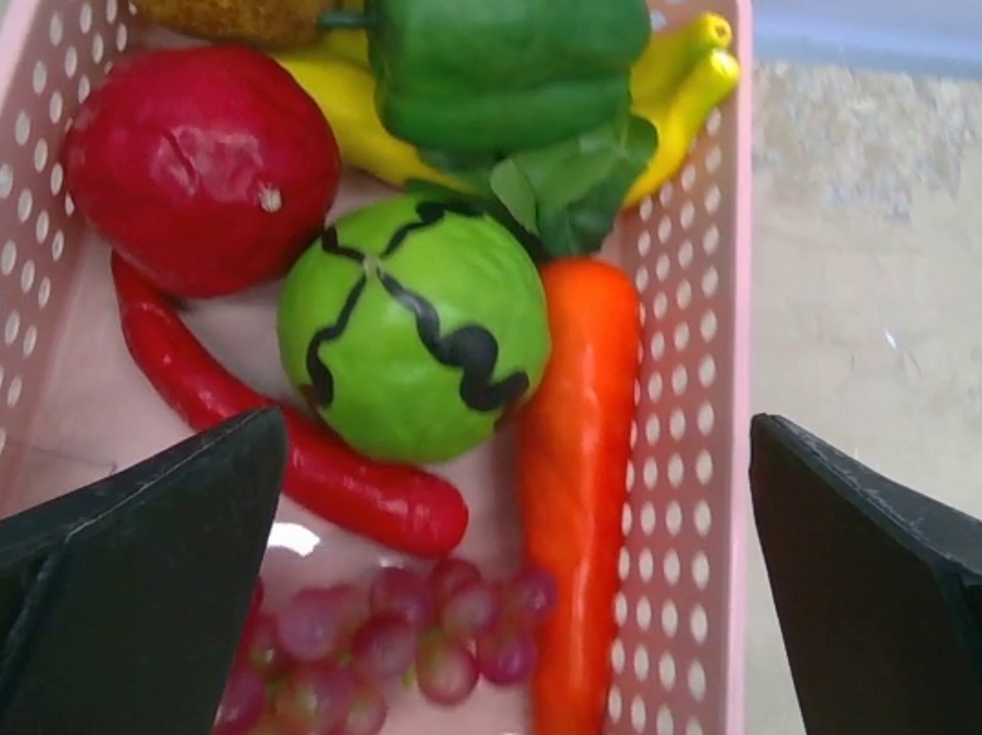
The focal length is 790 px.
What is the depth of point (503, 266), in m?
0.226
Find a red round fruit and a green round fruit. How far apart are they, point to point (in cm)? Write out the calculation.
Red round fruit: at (202, 149), depth ≈ 20.5 cm
Green round fruit: at (410, 300), depth ≈ 20.5 cm
Difference across the image ≈ 6.7 cm
Depth difference = 20.5 - 20.5 = 0.0 cm
Distance = √(difference across the image² + depth difference²) = √(6.7² + 0.0²) = 6.7 cm
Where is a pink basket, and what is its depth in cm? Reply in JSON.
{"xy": [11, 410], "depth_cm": 22.0}
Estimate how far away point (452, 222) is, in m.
0.225
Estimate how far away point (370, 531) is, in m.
0.240
